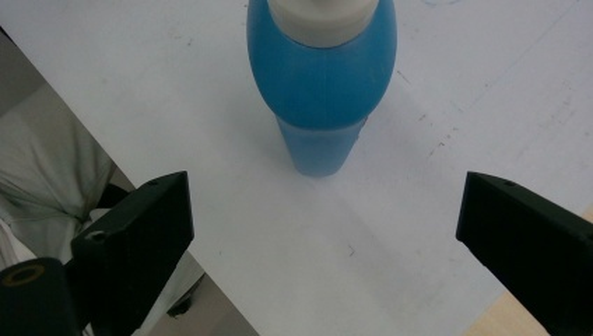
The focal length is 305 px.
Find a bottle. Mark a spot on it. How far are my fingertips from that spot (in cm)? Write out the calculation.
Where the fingertips would meet: pixel (319, 191), depth ≈ 11.2 cm
Bottle: pixel (322, 77), depth ≈ 9.4 cm
Ahead = object depth - fingertip depth = 9.4 - 11.2 = -1.8 cm
Right of the fingertips ≈ -0.1 cm
Down from the fingertips ≈ -3.6 cm
Total distance = √(ahead² + right² + down²) = √((-1.8)² + (-0.1)² + (-3.6)²) = 4.0 cm
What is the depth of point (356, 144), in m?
0.257
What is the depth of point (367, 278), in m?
0.243
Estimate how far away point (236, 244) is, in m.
0.252
